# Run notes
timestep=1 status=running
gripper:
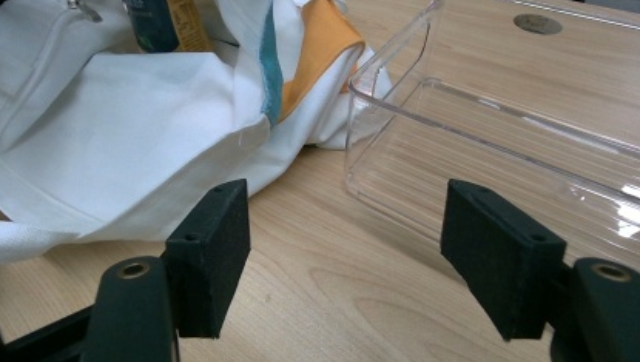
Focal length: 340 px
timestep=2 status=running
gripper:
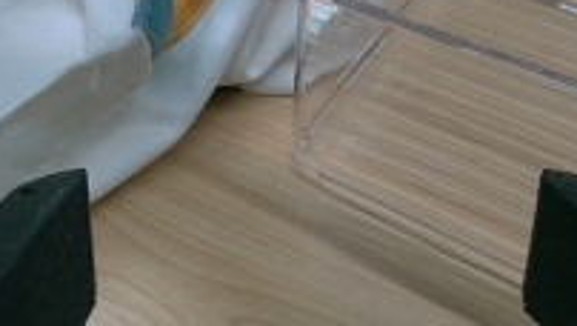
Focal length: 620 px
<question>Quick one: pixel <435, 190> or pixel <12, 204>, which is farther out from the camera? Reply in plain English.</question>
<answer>Probably pixel <435, 190>.</answer>
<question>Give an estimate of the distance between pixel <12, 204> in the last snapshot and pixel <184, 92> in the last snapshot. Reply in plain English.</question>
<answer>Best guess: 12.5 centimeters.</answer>
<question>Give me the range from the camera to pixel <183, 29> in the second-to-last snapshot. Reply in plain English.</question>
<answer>25.9 centimeters or so.</answer>
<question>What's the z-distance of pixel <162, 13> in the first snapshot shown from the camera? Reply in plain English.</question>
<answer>That's 24.2 centimeters.</answer>
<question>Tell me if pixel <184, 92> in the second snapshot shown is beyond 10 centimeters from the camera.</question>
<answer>Yes.</answer>
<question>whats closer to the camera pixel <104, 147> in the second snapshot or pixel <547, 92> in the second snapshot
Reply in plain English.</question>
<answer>Pixel <104, 147> in the second snapshot is closest.</answer>
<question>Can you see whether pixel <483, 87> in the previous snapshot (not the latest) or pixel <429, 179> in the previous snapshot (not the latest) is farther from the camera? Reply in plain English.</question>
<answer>Looks like pixel <483, 87> in the previous snapshot (not the latest).</answer>
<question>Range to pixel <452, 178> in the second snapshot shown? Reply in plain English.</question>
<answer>Close to 21.8 centimeters.</answer>
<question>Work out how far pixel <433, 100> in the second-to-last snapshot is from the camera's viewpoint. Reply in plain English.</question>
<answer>I'd say 28.1 centimeters.</answer>
